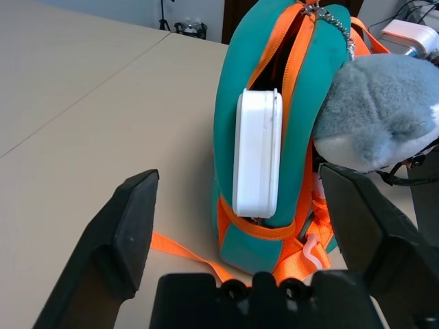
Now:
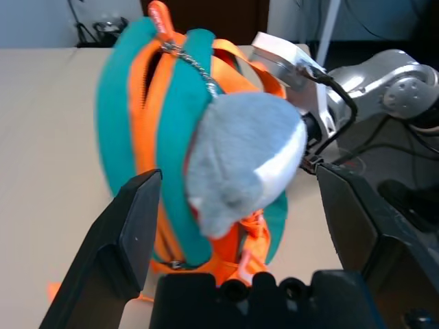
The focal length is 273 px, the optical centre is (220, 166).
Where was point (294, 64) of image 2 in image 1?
[427, 52]
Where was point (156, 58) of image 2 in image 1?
[297, 18]
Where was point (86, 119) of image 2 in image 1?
[167, 90]
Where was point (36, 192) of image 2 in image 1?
[111, 138]
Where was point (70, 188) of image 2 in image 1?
[142, 143]
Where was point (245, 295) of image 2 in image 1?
on the gripper
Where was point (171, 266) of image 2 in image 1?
[247, 219]
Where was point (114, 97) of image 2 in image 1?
[257, 38]
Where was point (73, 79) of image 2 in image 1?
[161, 55]
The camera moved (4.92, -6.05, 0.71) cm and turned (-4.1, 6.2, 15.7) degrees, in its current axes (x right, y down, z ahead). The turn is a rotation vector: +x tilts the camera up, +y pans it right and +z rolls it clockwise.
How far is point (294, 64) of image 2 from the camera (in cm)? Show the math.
In image 1: (427, 52)
Lens distortion: small
With the camera's turn undone = (427, 52) rotated by (4.1, -6.2, -15.7) degrees = (352, -10)
Parallax in y = -10 - 64 = -74 px
Pixels from centre = -10 - 166 = -176 px
Depth = (focal length · move down - pixels from centre · move ahead) / parallax = (273 · (-6.05) - (-176) · 0.71) / (-74) = (-1651.65 - (-124.96)) / (-74) = -1526.69 / (-74) = 20.6 cm
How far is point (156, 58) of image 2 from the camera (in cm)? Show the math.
In image 1: (297, 18)
Lens distortion: small
With the camera's turn undone = (297, 18) rotated by (4.1, -6.2, -15.7) degrees = (223, -17)
Parallax in y = -17 - 58 = -75 px
Pixels from centre = -17 - 166 = -183 px
Depth = (focal length · move down - pixels from centre · move ahead) / parallax = (273 · (-6.05) - (-183) · 0.71) / (-75) = (-1651.65 - (-129.93)) / (-75) = -1521.72 / (-75) = 20.3 cm
